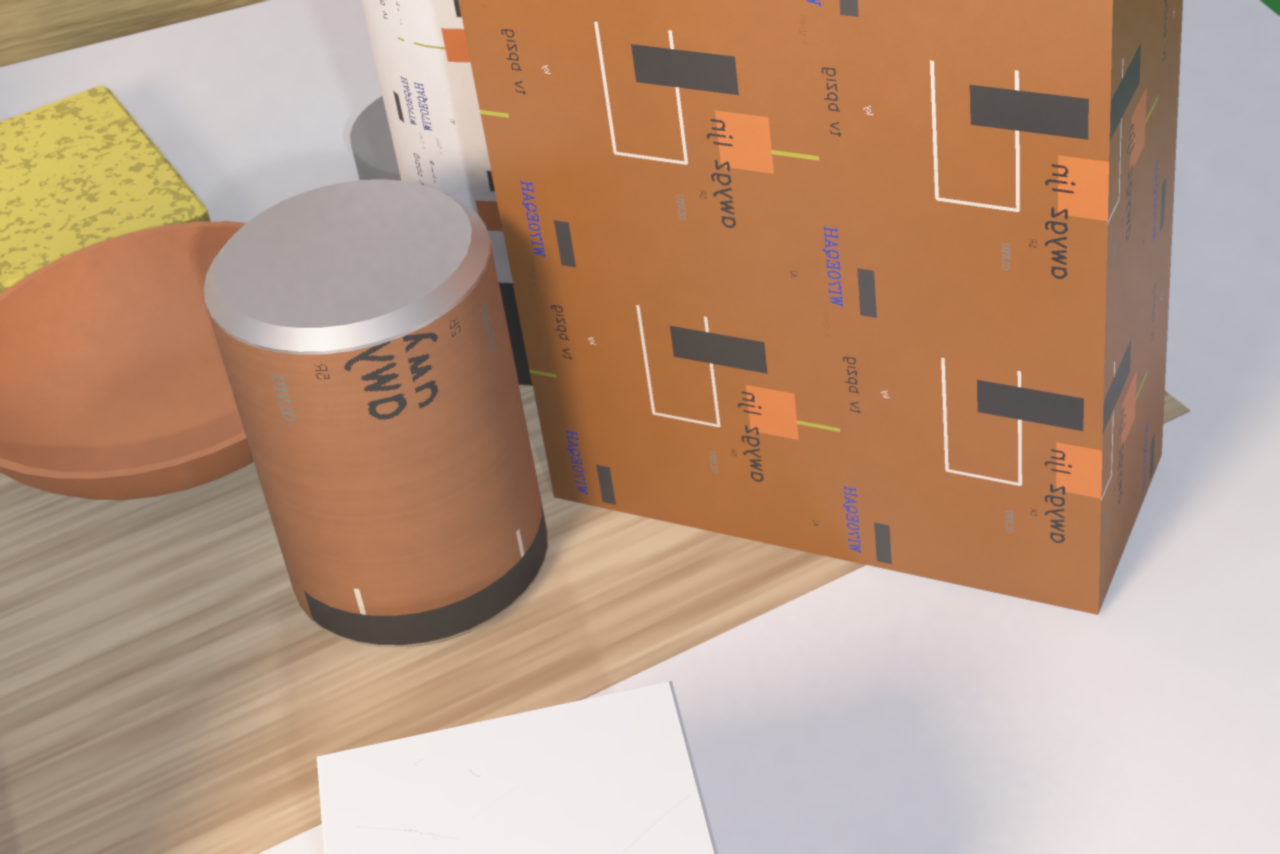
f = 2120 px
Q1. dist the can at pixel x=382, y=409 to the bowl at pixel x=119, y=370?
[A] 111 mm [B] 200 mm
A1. [B] 200 mm

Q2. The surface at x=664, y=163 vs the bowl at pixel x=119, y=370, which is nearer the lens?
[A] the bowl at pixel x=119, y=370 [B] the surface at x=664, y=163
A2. [B] the surface at x=664, y=163

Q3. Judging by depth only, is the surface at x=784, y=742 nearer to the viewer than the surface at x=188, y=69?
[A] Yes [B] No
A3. [A] Yes

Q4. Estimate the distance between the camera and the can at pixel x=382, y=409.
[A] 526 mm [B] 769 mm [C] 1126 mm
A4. [A] 526 mm

